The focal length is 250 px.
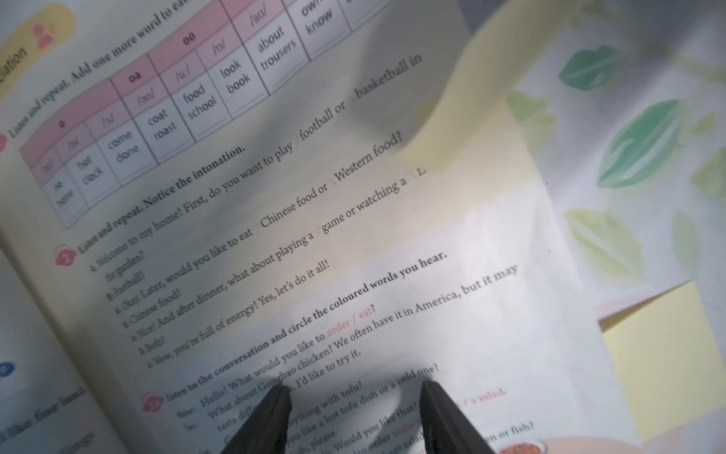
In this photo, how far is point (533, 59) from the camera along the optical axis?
0.271 feet

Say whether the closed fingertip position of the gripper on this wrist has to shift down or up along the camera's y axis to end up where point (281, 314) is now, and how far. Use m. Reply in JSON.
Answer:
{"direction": "up", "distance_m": 0.025}

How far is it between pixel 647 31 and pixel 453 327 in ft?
0.36

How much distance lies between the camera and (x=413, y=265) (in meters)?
0.09

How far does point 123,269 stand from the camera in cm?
9.3

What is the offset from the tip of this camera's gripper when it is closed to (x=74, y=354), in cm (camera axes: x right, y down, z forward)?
(-10.9, -0.9, 0.2)

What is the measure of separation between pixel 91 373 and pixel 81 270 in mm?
38

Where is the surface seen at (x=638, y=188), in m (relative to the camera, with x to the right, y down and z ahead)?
(0.096, -0.016, 0.087)

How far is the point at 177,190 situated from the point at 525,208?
4.70 inches

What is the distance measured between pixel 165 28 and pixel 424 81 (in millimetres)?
88

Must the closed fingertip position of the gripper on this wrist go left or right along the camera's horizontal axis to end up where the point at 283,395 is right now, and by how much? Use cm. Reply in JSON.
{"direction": "left", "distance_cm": 2.5}

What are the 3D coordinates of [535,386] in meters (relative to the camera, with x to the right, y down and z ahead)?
(0.064, 0.050, 0.091)

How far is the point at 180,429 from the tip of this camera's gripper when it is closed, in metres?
0.07

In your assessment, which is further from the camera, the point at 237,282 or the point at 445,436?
the point at 237,282

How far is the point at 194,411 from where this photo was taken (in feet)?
0.32

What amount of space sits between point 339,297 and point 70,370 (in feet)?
0.35

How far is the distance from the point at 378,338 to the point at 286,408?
3.8 cm

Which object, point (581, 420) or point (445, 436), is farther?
point (581, 420)

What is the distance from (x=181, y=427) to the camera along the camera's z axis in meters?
0.10

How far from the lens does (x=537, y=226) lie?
85 millimetres

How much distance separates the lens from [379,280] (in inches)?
3.49

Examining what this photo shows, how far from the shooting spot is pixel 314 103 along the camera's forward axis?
0.08m

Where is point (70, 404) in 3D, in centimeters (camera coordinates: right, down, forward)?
(-10.9, 5.9, 9.6)

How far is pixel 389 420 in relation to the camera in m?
0.09
